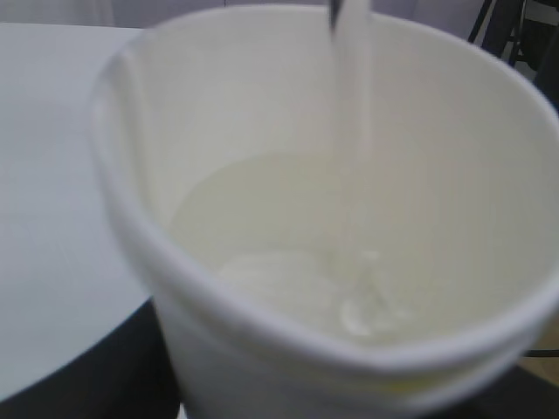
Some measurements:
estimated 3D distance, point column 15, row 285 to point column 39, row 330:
1.5 inches
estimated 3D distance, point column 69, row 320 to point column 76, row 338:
0.5 inches
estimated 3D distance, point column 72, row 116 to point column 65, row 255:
6.7 inches
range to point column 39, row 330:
8.8 inches
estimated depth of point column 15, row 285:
9.6 inches
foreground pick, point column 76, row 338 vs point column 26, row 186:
point column 76, row 338
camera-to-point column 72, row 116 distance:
15.1 inches
